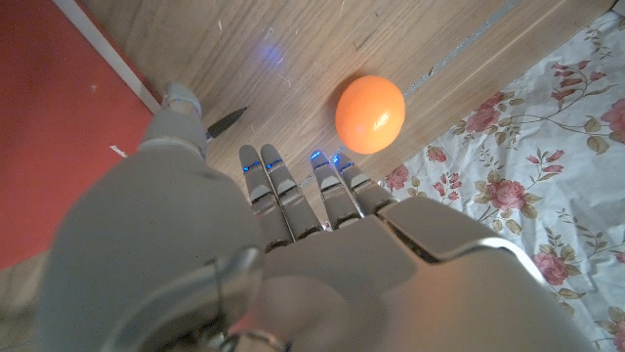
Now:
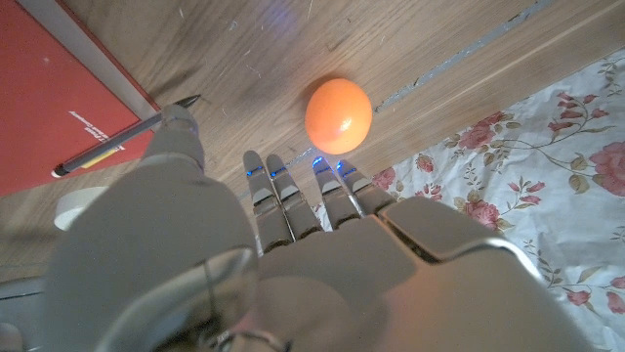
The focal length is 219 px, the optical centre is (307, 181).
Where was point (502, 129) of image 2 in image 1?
[506, 107]
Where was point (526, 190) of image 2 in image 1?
[546, 160]
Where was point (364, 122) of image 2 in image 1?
[401, 114]
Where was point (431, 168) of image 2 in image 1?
[443, 158]
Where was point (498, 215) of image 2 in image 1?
[524, 190]
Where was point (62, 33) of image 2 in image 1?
[109, 57]
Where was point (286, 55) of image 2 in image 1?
[316, 58]
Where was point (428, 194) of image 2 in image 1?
[446, 183]
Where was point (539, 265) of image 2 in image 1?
[578, 232]
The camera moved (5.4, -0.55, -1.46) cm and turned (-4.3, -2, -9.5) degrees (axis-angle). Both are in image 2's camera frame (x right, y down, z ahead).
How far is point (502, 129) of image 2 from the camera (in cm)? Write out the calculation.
In image 1: (506, 107)
Lens distortion: small, but non-square pixels can throw off triangulation
Depth ≈ 44.5 cm
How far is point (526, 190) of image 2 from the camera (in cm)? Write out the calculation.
In image 1: (546, 160)
Lens distortion: small
Corrected for the turn = (546, 160) rotated by (4.3, 2, 9.5) degrees = (566, 184)
Parallax in x = 566 - 526 = 40 px
Pixels from centre = 566 - 307 = 259 px
Depth = (focal length * move right - pixels from centre * move ahead) / parallax = (219 * 5.4 - 259 * (-1.46)) / 40 = (1182.6 - (-378.14)) / 40 = 1560.74 / 40 = 39.0 cm
